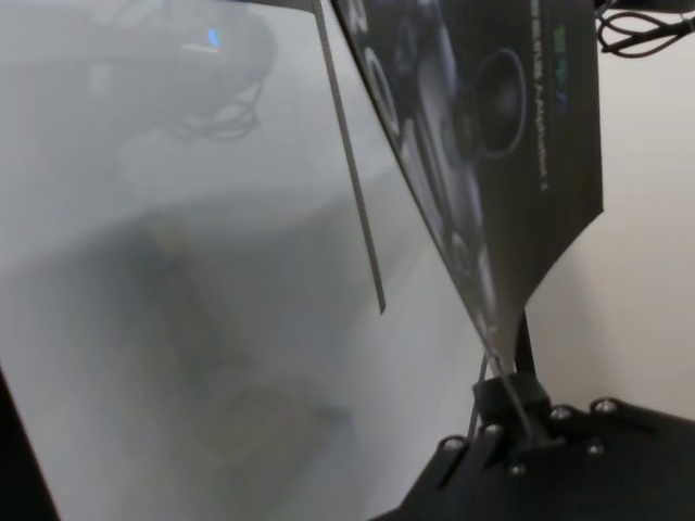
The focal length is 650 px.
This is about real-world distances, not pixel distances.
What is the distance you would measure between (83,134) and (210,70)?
4.76 inches

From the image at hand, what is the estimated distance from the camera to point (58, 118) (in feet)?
0.999

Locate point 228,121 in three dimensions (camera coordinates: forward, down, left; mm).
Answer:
(429, -99, 83)

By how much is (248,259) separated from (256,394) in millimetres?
90

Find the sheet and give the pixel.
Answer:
(489, 142)

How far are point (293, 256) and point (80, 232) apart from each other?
0.666 ft

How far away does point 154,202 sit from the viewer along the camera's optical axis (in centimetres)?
35.8

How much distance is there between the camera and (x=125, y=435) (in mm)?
327

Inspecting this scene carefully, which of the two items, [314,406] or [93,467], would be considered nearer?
[93,467]

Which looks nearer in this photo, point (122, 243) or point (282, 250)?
point (122, 243)

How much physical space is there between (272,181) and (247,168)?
0.108 feet

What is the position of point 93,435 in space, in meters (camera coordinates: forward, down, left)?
(0.309, 0.076, 0.123)

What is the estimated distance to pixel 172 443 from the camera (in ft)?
1.172

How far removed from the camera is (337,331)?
0.559 metres

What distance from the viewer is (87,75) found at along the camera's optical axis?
322mm

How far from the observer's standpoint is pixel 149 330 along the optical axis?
347mm

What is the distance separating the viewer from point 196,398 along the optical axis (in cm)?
37.9
